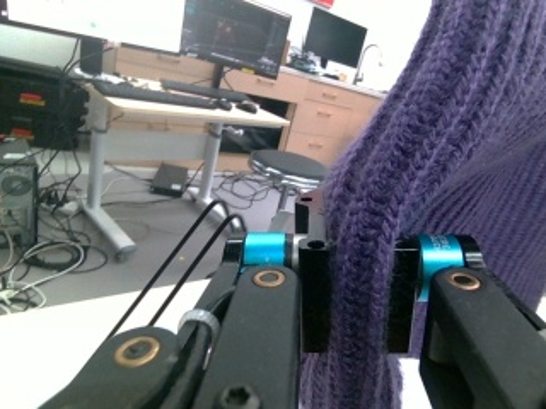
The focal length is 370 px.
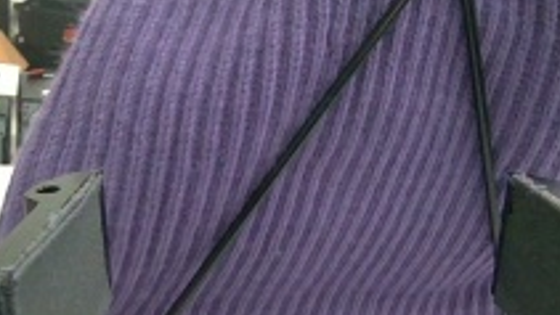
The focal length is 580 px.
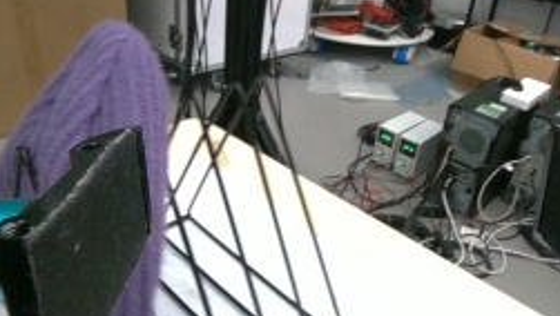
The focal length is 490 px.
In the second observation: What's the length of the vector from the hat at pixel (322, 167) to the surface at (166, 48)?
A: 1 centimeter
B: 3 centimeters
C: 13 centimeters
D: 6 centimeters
D

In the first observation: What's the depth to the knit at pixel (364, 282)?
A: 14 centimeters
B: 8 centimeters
B

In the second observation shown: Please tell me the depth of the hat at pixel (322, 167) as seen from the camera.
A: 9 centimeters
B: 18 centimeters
B

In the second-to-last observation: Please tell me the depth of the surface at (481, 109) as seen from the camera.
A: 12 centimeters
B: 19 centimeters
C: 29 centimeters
B

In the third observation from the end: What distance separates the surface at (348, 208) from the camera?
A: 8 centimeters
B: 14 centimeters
A

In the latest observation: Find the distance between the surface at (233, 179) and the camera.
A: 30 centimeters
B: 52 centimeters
B

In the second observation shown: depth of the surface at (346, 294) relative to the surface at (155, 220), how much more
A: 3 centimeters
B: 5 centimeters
B

